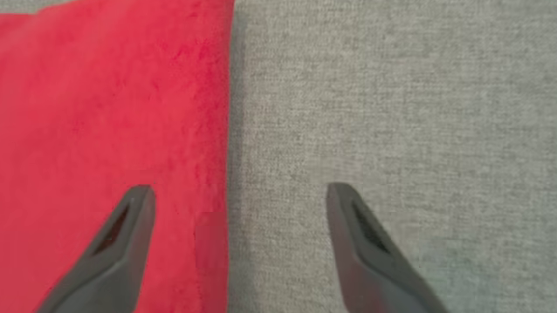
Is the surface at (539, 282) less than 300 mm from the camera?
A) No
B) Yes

B)

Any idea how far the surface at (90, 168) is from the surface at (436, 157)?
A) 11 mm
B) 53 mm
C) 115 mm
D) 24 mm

C)

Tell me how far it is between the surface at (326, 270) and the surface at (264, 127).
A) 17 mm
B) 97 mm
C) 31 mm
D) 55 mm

D)

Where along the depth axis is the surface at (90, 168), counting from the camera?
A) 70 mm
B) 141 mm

B)

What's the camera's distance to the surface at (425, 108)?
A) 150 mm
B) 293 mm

A)

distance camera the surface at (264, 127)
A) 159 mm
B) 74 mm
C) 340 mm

A)

